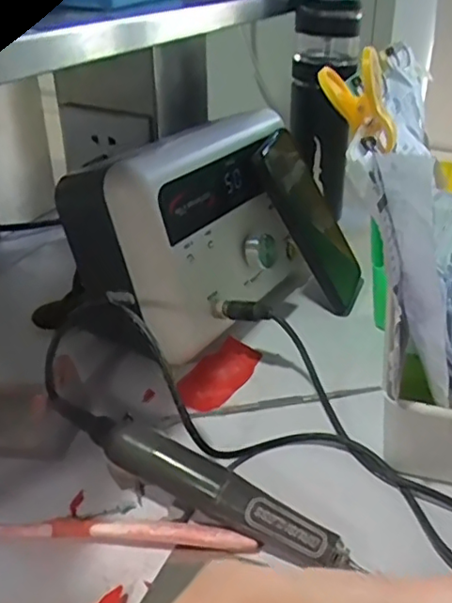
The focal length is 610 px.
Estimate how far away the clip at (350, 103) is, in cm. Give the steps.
Edge pixels: (363, 47), (388, 152)
Real span ≈ 6.0 cm
Span in the image = sqrt((388 - 363)^2 + (152 - 47)^2) = 108 px
Depth = focal length * real span / span in the image = 610 * 6.0 / 108 = 33.9 cm
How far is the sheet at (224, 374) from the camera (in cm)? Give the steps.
Edge pixels: (187, 407), (250, 347)
Real span ≈ 6.6 cm
Span in the image = sqrt((250 - 187)^2 + (407 - 347)^2) = 87 px
Depth = focal length * real span / span in the image = 610 * 6.6 / 87 = 46.3 cm
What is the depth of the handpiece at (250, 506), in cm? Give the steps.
Edge pixels: (109, 432), (364, 571)
Real span ≈ 16.2 cm
Span in the image = sqrt((364 - 109)^2 + (571 - 432)^2) = 290 px
Depth = focal length * real span / span in the image = 610 * 16.2 / 290 = 34.1 cm
